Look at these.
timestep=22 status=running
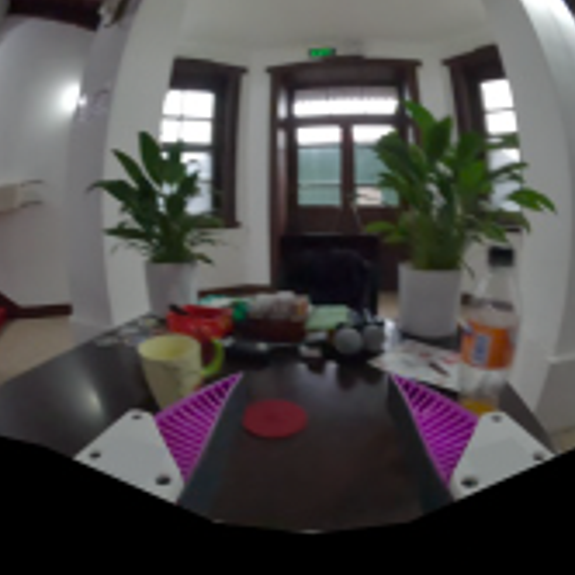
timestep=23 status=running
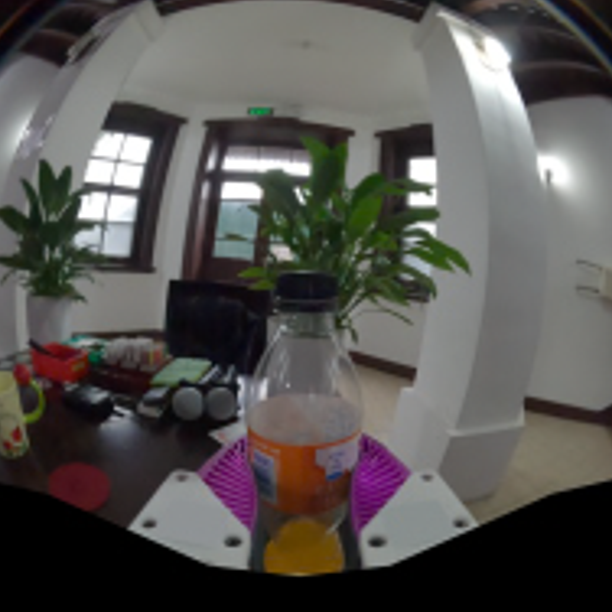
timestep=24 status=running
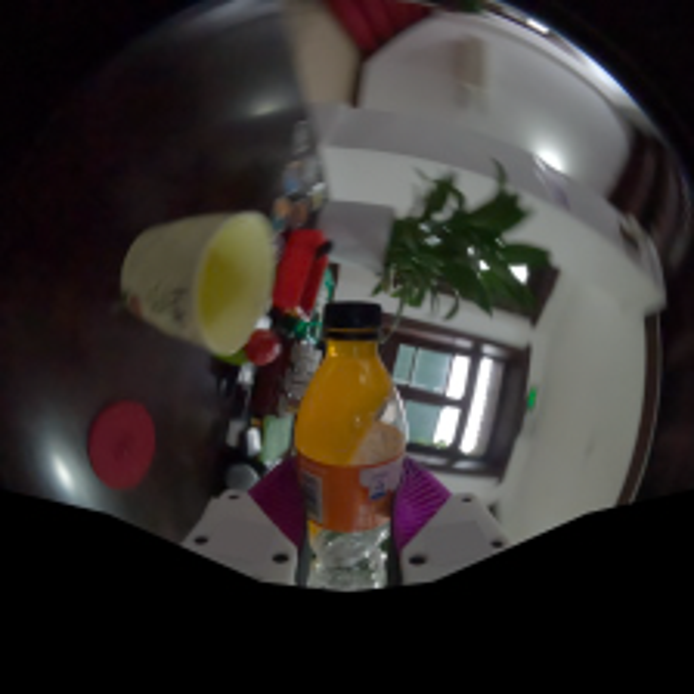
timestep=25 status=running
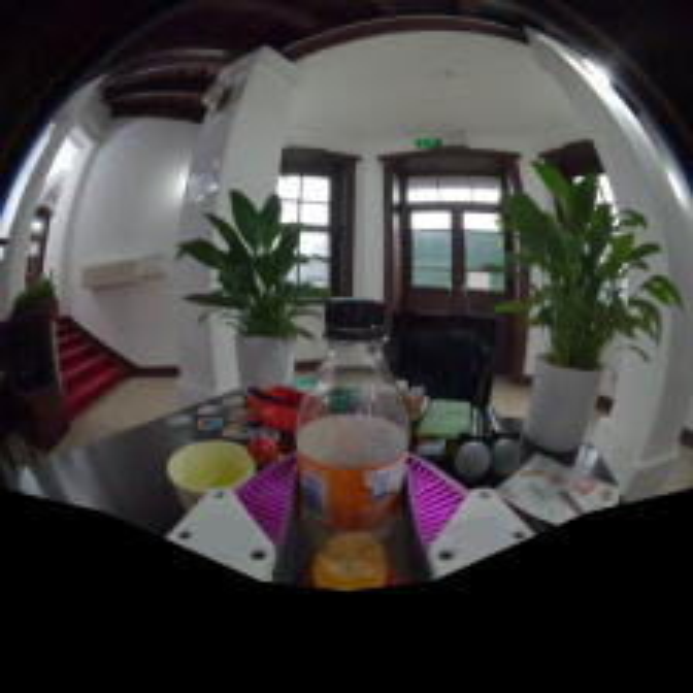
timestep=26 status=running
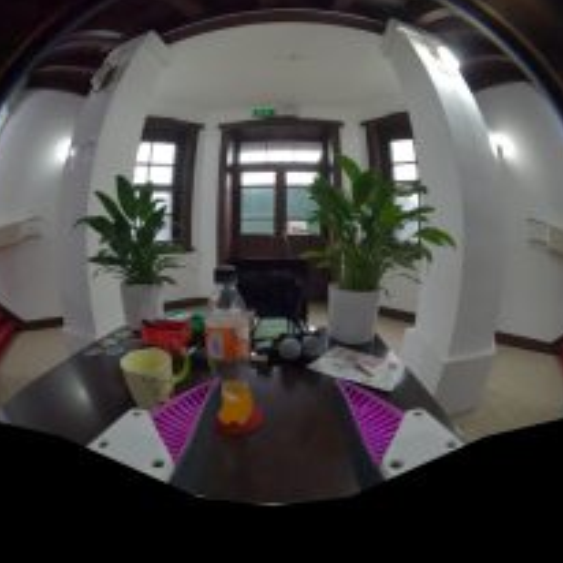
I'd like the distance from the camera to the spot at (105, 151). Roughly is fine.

About 1.0m.

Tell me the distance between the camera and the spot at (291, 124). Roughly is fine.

About 3.1m.

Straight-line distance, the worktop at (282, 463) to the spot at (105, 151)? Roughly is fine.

About 1.8m.

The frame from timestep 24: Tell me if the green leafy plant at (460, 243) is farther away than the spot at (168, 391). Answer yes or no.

Yes.

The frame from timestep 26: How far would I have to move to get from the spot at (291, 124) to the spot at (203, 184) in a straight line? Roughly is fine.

About 1.7m.

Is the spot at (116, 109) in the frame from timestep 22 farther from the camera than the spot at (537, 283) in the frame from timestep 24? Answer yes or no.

No.

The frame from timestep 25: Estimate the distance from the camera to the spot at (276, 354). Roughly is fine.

About 0.6m.

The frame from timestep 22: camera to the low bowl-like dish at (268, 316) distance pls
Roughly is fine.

About 0.7m.

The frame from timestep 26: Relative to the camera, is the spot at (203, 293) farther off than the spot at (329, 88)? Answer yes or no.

Yes.

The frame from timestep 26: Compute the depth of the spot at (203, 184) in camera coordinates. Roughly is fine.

About 3.3m.

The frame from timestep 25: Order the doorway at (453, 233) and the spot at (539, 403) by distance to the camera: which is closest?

The spot at (539, 403).

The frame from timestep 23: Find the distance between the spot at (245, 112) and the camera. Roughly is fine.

About 3.1m.

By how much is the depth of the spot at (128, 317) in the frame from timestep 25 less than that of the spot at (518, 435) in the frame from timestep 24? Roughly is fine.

0.5m.

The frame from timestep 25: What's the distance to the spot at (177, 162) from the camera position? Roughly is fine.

About 2.4m.

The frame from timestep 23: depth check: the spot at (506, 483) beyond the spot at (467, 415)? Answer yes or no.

Yes.

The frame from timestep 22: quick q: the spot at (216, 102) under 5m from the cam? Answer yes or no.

Yes.

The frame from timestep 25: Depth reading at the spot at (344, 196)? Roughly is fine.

About 3.3m.

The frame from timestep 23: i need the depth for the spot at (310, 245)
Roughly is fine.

About 0.6m.

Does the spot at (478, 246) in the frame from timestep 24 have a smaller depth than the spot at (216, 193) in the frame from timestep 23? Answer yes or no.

Yes.

